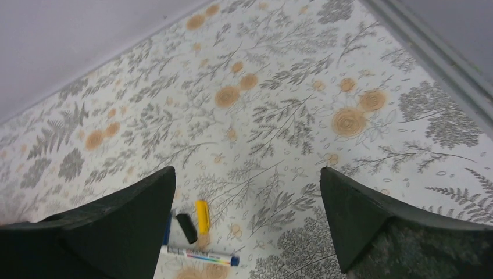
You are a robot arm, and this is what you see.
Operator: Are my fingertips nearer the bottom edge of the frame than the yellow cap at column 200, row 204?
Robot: No.
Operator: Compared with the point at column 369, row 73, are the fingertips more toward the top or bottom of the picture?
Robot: The fingertips are nearer the bottom of the picture than the point at column 369, row 73.
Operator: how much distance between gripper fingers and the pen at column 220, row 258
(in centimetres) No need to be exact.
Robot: Around 19 centimetres to the pen at column 220, row 258.
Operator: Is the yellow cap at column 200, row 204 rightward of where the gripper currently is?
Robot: No.
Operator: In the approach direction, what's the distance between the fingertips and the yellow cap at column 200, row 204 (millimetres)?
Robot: About 62 millimetres.
